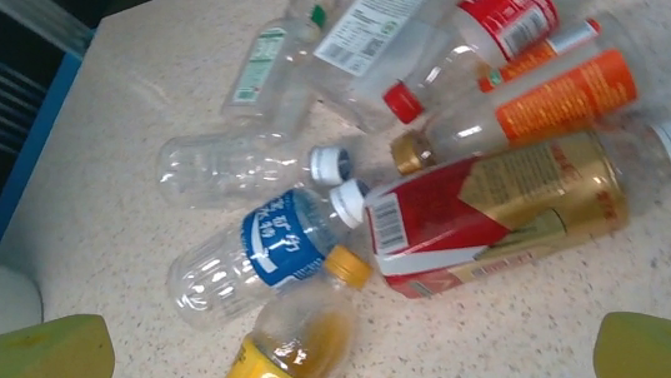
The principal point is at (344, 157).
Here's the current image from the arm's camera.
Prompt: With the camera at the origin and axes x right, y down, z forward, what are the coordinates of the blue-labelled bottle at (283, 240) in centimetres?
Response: (-4.0, 5.5, 32.4)

